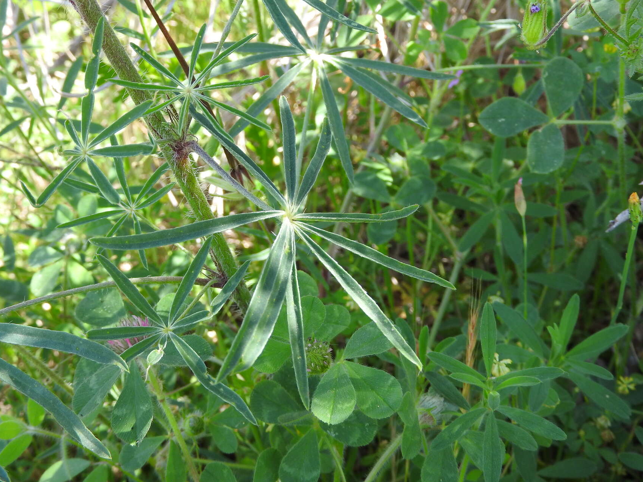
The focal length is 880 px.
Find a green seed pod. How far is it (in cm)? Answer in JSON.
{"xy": [536, 20], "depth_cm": 17.6}
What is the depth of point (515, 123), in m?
0.243
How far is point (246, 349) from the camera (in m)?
0.143
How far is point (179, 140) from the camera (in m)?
0.166
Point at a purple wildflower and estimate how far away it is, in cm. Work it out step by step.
Location: (129, 341)
Edges: (114, 351), (143, 317)
Span in pixels = √((143 - 114)² + (351 - 317)²) = 45 px
Actual span ≈ 1.0 cm
Depth = focal length × actual span / span in pixels = 880 × 1.0 / 45 = 19.6 cm
